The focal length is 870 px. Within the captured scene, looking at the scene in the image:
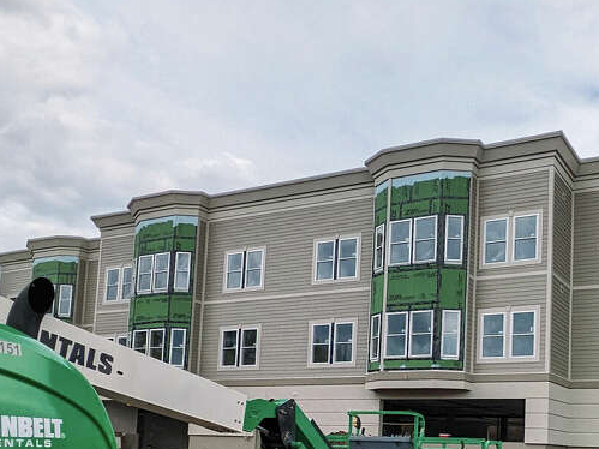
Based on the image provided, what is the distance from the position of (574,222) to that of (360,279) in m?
8.05

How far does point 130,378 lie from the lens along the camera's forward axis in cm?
1045

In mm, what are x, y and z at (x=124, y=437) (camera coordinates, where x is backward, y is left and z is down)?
(-31841, 6194, 7648)

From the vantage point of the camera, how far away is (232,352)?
3541 cm

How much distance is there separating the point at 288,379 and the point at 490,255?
9341 millimetres

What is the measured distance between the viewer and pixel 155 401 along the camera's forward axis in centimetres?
1071

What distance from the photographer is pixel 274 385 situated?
33.6 m

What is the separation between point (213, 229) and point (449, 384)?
1359cm

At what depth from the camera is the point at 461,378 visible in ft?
91.8

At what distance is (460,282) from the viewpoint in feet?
94.3

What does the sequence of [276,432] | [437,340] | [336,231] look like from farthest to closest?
[336,231]
[437,340]
[276,432]

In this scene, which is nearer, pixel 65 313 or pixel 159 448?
pixel 159 448

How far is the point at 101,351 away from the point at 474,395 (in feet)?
66.8

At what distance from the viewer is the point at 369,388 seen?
99.1 ft

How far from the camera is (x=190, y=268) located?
36857 millimetres

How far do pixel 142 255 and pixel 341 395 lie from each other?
11651mm

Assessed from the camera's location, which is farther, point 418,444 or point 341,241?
point 341,241

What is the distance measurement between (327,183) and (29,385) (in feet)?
96.6

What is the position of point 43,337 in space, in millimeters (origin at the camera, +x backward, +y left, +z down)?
(-8604, 2376, 1090)

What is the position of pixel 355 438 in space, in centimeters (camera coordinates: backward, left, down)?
(-1171, -76, 292)

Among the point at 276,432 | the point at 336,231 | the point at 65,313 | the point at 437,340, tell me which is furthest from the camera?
the point at 65,313

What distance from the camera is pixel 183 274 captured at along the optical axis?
3691 centimetres

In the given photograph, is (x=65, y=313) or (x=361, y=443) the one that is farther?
(x=65, y=313)
